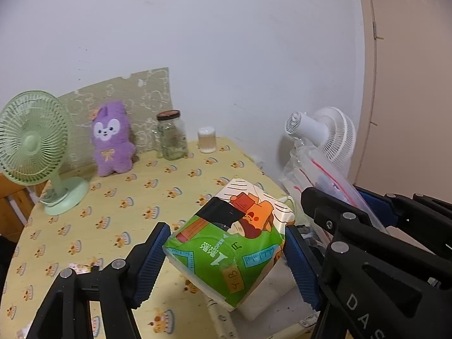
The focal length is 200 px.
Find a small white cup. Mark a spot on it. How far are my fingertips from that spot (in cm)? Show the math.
Where the fingertips would meet: pixel (224, 225), depth ≈ 13.1 cm
Small white cup: pixel (207, 140), depth ≈ 59.5 cm
Forward = object depth - fingertip depth = 59.5 - 13.1 = 46.4 cm
Right of the fingertips ≈ -5.4 cm
Down from the fingertips ≈ -14.0 cm
Total distance = √(forward² + right² + down²) = √(46.4² + (-5.4)² + (-14.0)²) = 48.8 cm
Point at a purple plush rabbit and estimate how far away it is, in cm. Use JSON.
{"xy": [112, 142], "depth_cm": 49.5}
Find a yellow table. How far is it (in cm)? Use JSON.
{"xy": [112, 207], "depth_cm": 40.3}
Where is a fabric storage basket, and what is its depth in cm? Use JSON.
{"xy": [254, 338], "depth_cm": 16.8}
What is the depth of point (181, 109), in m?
0.63
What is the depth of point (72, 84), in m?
0.43
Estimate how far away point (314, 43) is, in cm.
66.2
